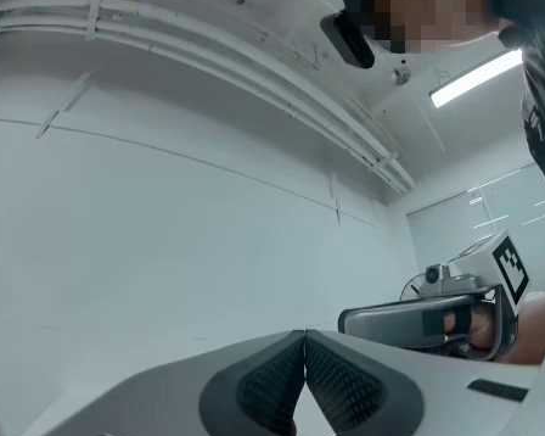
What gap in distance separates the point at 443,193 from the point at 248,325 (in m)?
3.335

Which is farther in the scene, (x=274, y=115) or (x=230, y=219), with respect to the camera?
(x=274, y=115)

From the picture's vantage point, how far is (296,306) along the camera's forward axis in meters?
1.230

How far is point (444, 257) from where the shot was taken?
6.669 feet

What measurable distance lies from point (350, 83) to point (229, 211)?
2.234 m

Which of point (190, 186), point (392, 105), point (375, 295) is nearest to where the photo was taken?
point (190, 186)

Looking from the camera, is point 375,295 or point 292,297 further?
point 375,295

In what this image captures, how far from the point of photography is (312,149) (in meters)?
2.231

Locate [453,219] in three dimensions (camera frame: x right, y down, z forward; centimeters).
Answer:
(277.2, -7.1, 204.7)

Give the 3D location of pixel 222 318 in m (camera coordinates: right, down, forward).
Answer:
(-0.303, 0.558, 0.949)

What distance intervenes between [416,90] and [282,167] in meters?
2.181

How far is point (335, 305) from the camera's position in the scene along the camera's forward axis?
1.429 metres

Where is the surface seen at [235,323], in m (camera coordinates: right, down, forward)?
(-0.235, 0.605, 0.972)

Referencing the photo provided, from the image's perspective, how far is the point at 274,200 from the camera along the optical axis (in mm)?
1538

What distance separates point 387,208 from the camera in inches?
116.67

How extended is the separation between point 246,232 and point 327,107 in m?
1.327

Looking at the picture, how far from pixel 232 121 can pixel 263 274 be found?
137.5 centimetres

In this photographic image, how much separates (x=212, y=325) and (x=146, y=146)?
3.857 feet

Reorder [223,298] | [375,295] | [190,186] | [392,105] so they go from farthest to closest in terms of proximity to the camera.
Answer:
[392,105], [375,295], [190,186], [223,298]

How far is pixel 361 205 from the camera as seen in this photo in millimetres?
2438

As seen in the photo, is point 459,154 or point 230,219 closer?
point 230,219

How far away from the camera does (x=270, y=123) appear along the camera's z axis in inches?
76.61

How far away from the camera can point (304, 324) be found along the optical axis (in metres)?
1.194
